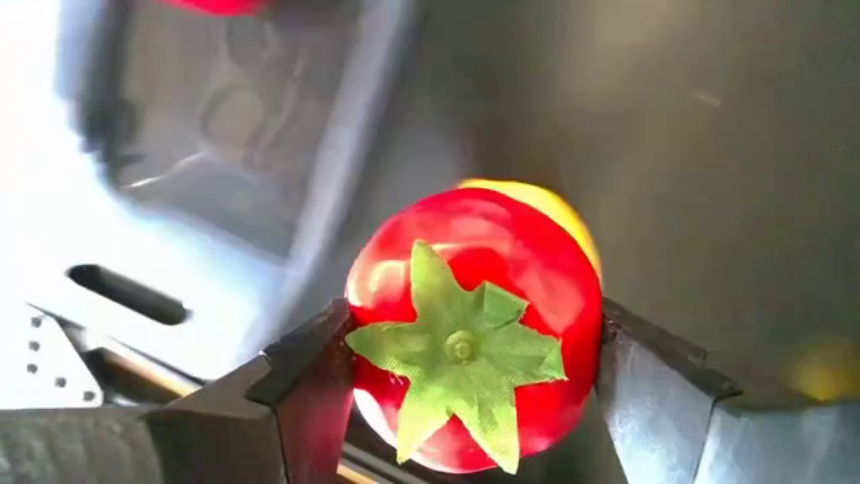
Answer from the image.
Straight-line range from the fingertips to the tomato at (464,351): 2.5 cm.
